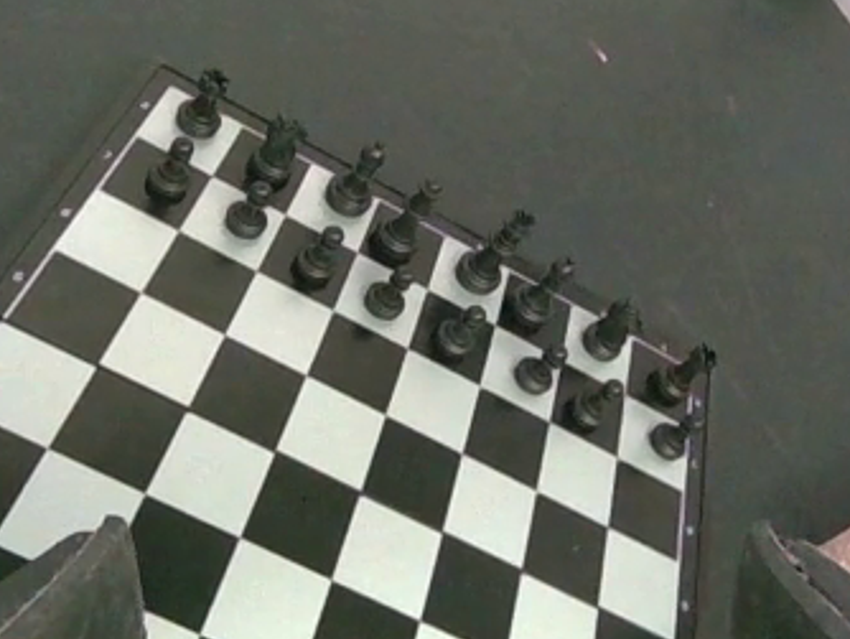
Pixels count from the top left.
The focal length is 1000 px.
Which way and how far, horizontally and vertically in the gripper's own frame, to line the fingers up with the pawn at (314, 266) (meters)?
Left by 0.049 meters; down by 0.096 meters.
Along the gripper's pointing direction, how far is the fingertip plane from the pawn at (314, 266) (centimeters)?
Approximately 26.0 centimeters.
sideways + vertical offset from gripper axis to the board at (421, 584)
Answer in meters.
Left by 0.007 meters; down by 0.166 meters.
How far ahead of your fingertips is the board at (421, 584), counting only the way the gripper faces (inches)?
Approximately 6.7 inches.
